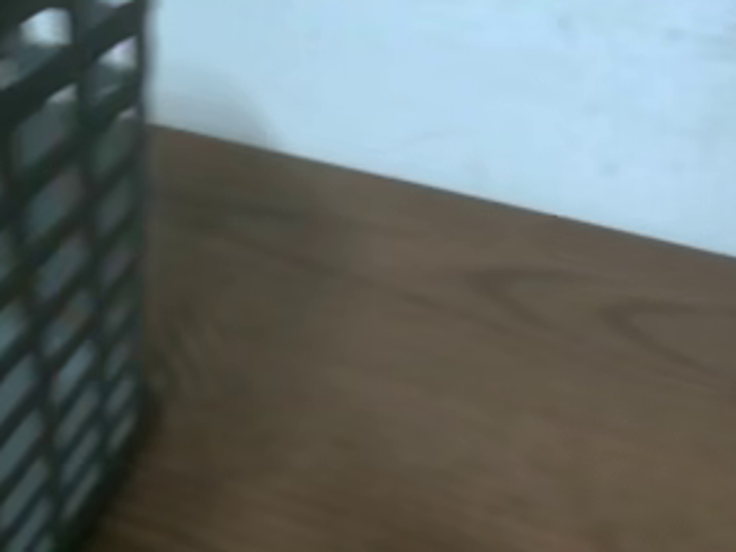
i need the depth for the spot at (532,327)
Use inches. The camera is 20.1 in from the spot at (532,327).
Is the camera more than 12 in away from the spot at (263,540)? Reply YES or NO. YES
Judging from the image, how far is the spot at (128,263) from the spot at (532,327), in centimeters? About 27.6 cm.
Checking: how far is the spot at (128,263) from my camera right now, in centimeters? 31.1 cm or so.
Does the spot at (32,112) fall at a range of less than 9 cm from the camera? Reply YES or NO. NO
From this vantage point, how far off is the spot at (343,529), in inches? The spot at (343,529) sits about 15.1 in away.
